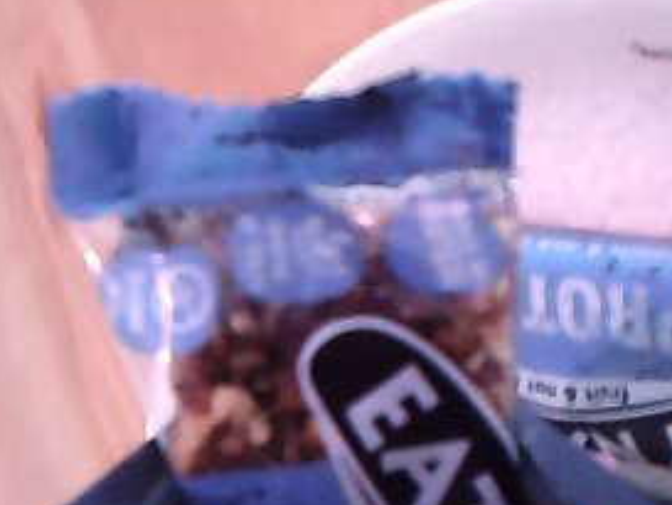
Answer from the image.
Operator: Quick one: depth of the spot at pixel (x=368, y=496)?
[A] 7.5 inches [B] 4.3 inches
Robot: [B]
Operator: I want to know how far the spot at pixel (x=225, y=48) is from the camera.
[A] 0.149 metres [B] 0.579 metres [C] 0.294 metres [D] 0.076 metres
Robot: [C]
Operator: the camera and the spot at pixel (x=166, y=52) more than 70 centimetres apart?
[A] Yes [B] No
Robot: [B]
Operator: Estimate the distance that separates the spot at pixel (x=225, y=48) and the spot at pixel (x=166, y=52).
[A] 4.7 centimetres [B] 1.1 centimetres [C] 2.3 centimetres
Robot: [C]
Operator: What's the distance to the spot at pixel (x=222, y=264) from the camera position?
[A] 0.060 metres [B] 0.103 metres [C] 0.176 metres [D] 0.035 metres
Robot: [B]
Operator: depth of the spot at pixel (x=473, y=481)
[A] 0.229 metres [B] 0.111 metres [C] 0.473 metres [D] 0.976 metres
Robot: [B]
